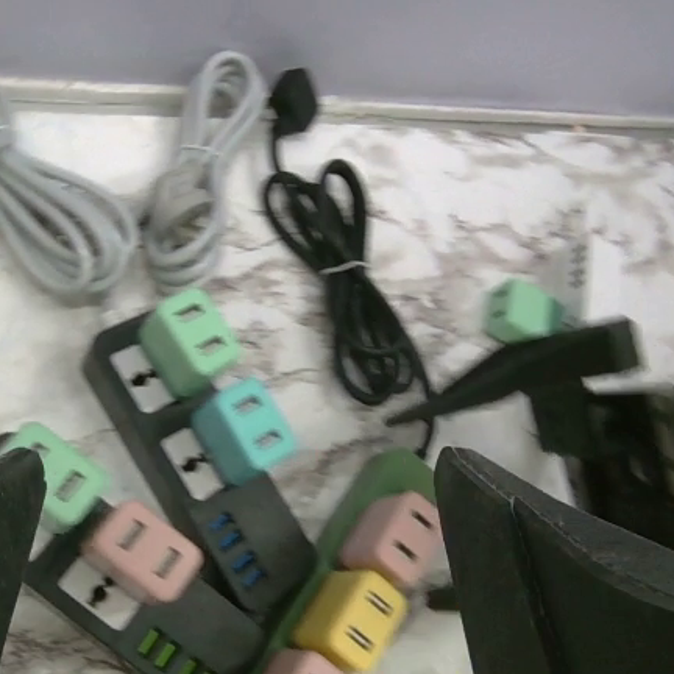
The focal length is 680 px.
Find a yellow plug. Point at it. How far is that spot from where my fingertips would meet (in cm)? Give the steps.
Where the fingertips would meet: pixel (242, 465), depth ≈ 14.9 cm
Yellow plug: pixel (353, 617), depth ≈ 29.2 cm
Forward = object depth - fingertip depth = 29.2 - 14.9 = 14.3 cm
Right of the fingertips ≈ 4.1 cm
Down from the fingertips ≈ 8.4 cm
Total distance = √(forward² + right² + down²) = √(14.3² + 4.1² + 8.4²) = 17.1 cm
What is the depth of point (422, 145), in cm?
52.3
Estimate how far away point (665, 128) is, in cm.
67.7
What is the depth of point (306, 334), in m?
0.422
